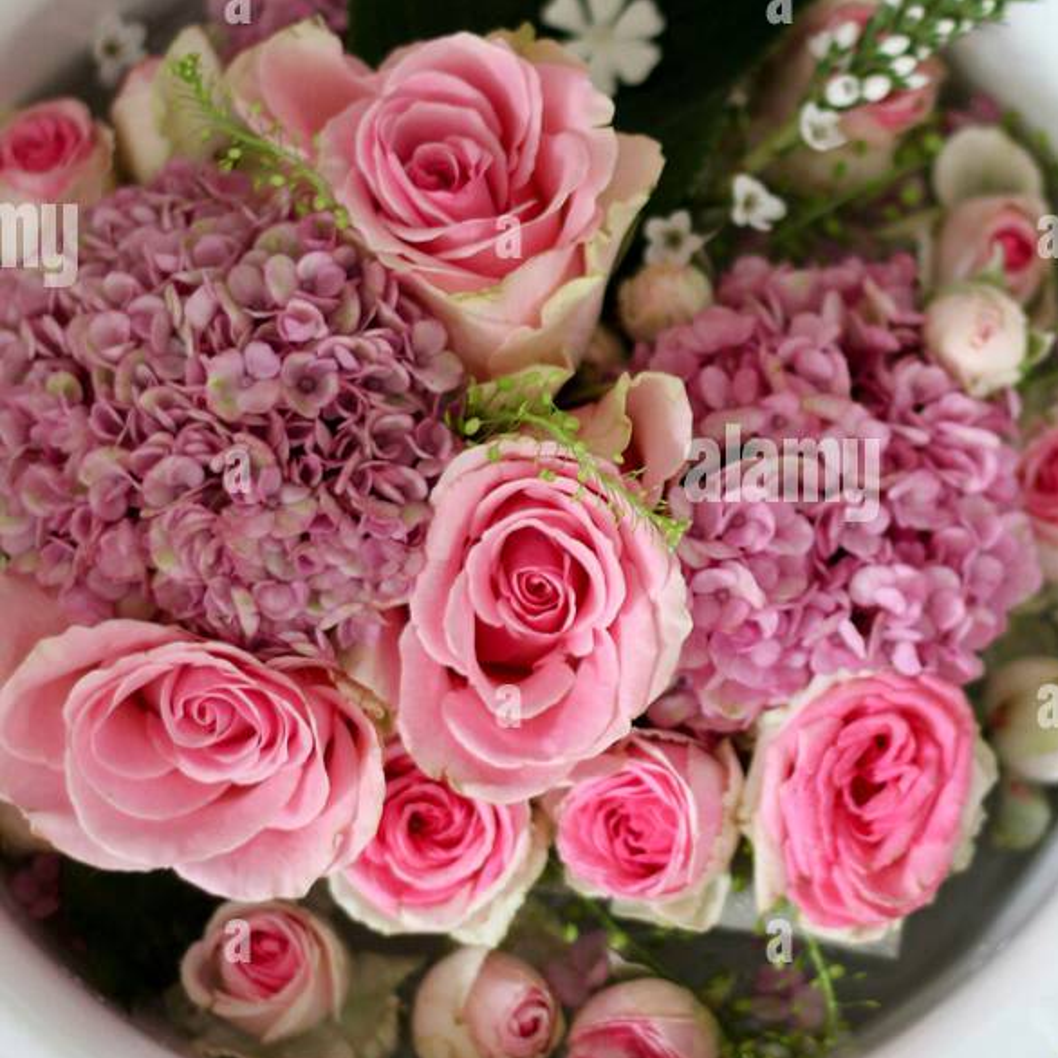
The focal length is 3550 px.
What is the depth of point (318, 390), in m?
0.664
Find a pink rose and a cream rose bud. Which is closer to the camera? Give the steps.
Pink rose: at (533, 621), depth ~ 64.1 cm
Cream rose bud: at (268, 970), depth ~ 72.9 cm
Compare the depths: 64.1 < 72.9
Closer to the camera: pink rose
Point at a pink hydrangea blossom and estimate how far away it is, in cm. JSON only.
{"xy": [883, 511], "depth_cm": 69.8}
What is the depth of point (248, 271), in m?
0.670
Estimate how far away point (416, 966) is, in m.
0.757
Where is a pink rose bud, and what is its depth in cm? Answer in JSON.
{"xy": [863, 800], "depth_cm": 70.1}
